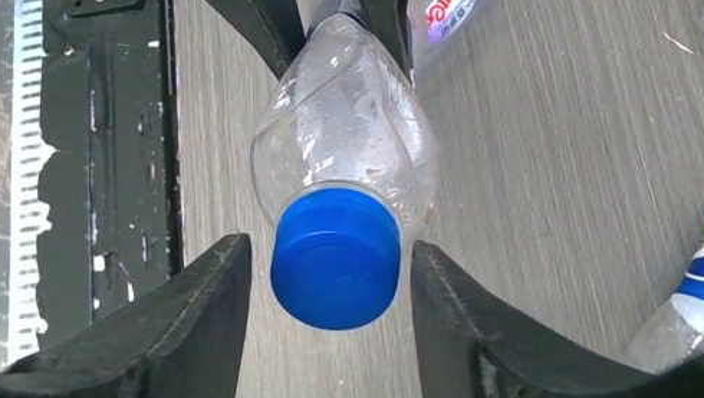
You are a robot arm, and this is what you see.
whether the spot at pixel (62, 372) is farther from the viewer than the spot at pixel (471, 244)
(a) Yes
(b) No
(b)

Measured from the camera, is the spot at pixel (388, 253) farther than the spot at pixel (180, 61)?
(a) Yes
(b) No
(b)

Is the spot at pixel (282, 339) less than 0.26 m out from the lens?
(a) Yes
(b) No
(b)

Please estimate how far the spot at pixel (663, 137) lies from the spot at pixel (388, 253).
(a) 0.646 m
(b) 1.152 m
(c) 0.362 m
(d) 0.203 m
(c)

